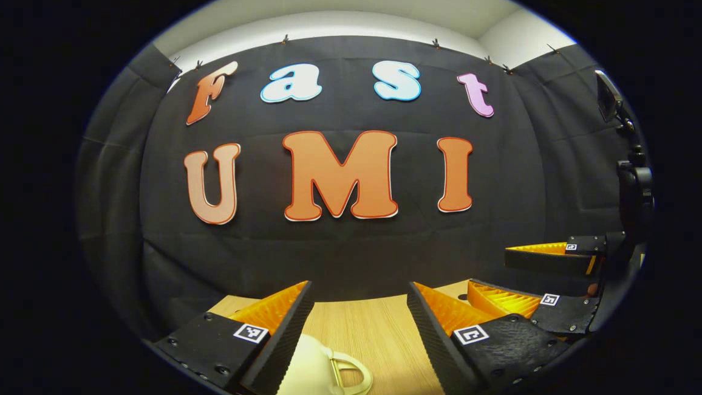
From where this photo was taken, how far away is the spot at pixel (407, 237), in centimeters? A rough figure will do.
66 centimeters
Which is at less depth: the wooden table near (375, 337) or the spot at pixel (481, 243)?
the wooden table near (375, 337)
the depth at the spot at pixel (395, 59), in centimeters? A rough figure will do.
62 centimeters
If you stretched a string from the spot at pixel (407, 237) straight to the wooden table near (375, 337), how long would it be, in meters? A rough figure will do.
0.41 meters
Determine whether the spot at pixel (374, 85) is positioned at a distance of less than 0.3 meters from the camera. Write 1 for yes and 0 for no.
0
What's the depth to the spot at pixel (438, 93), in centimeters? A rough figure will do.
64 centimeters
